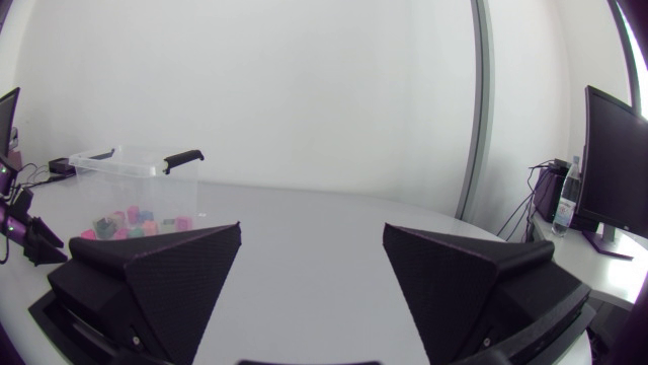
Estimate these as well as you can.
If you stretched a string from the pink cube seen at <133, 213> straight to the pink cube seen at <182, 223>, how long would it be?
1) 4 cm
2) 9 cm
2) 9 cm
